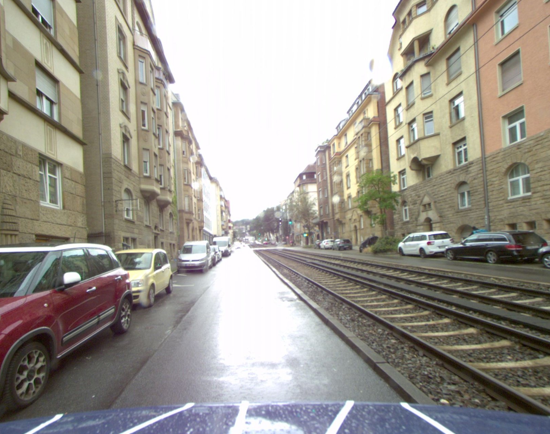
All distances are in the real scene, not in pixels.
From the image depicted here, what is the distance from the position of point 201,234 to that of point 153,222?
26.4 metres

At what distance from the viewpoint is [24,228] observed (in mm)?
8941

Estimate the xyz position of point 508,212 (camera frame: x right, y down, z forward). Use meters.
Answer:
(14.08, -0.15, 20.59)

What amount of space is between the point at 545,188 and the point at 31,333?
22.9 m

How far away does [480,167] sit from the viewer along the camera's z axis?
22.9 meters

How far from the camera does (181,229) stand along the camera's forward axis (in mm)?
34803

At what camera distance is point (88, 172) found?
15.8m

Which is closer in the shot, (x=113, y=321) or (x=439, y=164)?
(x=113, y=321)

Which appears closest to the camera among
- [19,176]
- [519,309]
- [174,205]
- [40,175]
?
[519,309]

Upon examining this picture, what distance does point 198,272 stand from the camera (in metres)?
17.9

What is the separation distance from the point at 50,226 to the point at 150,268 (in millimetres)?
5137

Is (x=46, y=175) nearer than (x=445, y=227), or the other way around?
(x=46, y=175)

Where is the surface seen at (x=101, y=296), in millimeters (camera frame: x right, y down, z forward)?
(-2664, 1213, 4397)

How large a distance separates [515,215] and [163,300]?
68.7 feet

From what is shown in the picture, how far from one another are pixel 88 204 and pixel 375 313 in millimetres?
14877

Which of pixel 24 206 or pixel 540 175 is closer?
pixel 24 206

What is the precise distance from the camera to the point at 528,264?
15.2 metres

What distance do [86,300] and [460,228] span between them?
26.5m

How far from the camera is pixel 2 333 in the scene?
8.43ft

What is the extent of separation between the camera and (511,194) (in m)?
20.8

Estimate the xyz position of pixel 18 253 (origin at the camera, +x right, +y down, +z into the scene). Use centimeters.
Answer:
(-777, 110, 859)

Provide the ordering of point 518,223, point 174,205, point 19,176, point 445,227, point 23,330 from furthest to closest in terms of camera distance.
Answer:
point 174,205
point 445,227
point 518,223
point 19,176
point 23,330

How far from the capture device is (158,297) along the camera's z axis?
8601 mm
